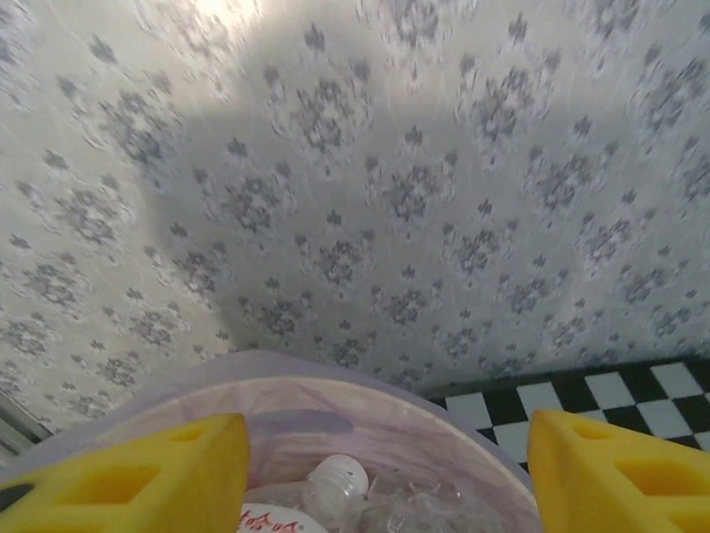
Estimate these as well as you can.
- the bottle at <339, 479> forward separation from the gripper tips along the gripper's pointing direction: 10.4 centimetres
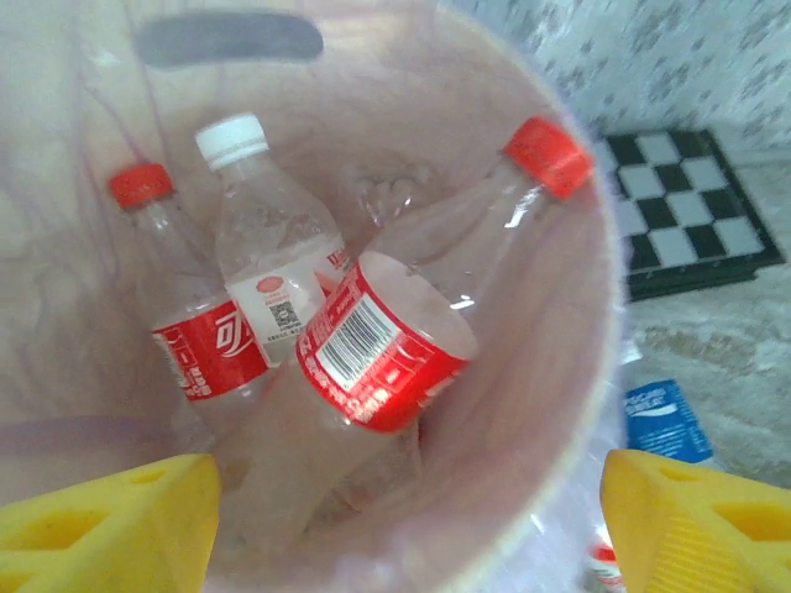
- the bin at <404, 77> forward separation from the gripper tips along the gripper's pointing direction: 18.7 centimetres
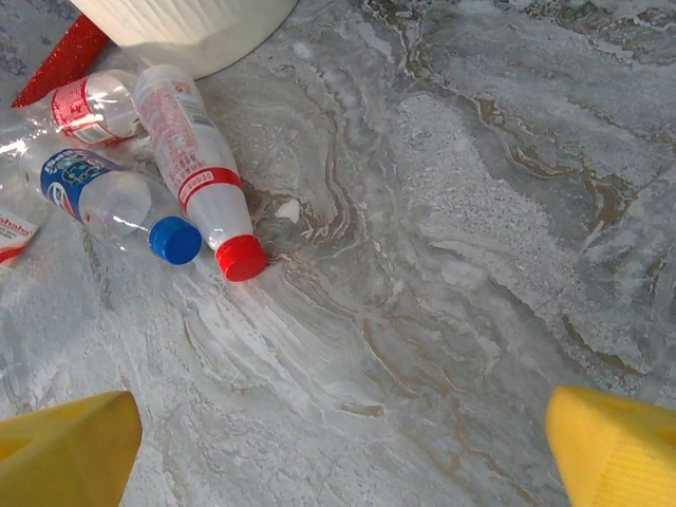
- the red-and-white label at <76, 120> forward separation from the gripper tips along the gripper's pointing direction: 33.8 centimetres
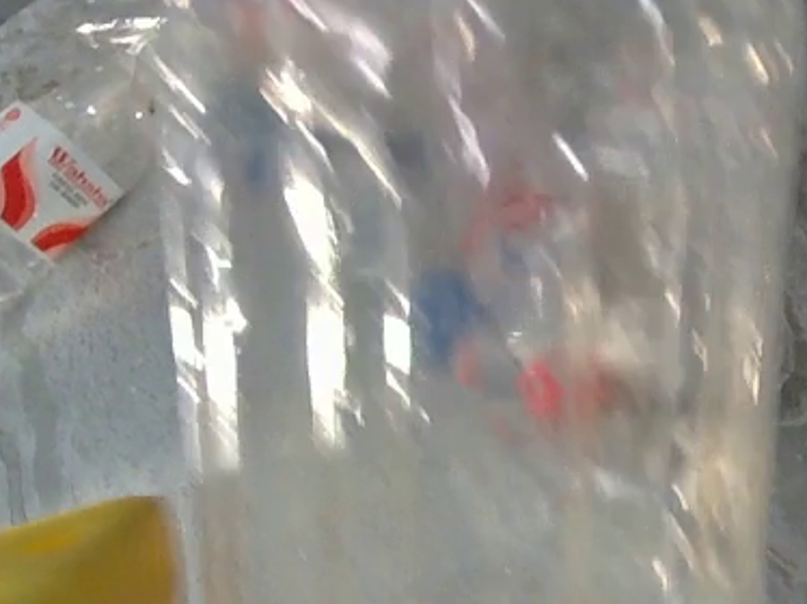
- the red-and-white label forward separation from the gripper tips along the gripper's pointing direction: 28.7 centimetres
